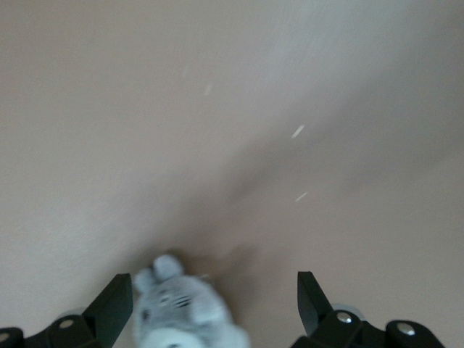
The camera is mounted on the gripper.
Query: The gripper should point straight at the grey plush toy located at (x=185, y=313). How far must it move in each in-plane direction? A rough figure will do. Tell me briefly.
Result: 3 centimeters to the left and 6 centimeters down should do it.
Query: Along the gripper's pointing direction, how far is the fingertip plane from the grey plush toy located at (x=185, y=313)? A rough figure will do. Tell me briefly.
Result: Around 5 centimeters to go.
